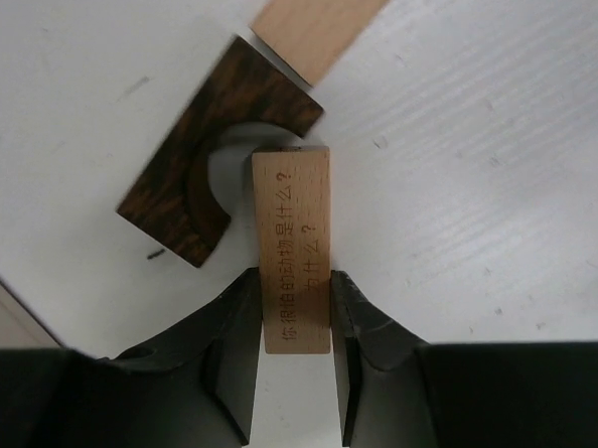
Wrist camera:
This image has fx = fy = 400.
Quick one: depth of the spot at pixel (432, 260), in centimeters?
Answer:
Approximately 14.8 centimeters.
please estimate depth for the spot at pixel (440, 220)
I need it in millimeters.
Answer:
It's about 143 millimeters away.
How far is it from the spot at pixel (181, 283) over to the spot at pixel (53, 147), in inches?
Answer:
2.5 inches or so.
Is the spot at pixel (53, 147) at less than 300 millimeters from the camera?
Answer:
Yes
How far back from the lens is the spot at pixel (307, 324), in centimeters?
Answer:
It's 14.1 centimeters away.
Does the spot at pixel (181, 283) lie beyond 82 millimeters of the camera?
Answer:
Yes
